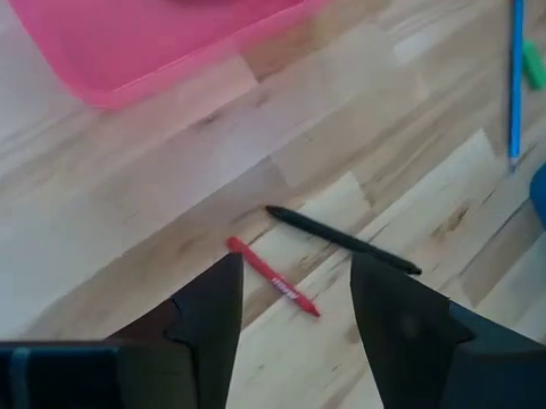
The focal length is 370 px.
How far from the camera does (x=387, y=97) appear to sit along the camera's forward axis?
0.293 m

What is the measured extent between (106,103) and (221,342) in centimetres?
18.6

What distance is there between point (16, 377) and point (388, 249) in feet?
0.933

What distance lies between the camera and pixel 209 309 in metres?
0.070

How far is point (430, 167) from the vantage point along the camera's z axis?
1.017 feet

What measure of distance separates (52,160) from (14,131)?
2.4 centimetres

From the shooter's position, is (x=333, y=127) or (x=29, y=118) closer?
(x=29, y=118)

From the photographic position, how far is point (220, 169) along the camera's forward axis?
0.788 ft

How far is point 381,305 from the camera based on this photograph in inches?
3.29

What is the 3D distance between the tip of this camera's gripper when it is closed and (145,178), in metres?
0.147

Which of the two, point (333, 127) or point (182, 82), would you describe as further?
point (333, 127)

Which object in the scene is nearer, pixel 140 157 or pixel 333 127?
pixel 140 157

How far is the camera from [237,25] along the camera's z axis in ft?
0.800

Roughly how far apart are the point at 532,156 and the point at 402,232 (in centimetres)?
17.8

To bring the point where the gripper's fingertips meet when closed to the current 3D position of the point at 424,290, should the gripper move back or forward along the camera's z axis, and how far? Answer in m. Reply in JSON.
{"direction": "back", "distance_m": 0.028}

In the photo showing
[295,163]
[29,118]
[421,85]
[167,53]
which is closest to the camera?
[29,118]

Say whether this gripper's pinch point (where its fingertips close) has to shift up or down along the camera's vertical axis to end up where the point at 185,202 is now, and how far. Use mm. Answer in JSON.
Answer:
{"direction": "up", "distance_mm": 21}

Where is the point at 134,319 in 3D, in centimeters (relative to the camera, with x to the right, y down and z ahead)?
(-8.3, 6.9, 21.9)

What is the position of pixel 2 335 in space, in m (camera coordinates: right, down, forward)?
(-0.145, 0.070, 0.193)

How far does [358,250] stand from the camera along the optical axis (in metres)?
0.279

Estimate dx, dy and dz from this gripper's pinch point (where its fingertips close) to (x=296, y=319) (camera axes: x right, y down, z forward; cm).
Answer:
(0.7, 6.2, 15.2)

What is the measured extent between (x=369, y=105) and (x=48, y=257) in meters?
0.241

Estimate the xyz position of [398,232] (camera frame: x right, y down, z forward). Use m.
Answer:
(0.101, 0.023, 0.297)

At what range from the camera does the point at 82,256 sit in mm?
208

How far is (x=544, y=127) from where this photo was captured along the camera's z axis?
1.208 ft

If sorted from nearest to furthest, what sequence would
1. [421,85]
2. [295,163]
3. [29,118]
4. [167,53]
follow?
[29,118] < [167,53] < [295,163] < [421,85]

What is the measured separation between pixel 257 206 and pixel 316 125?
0.243ft
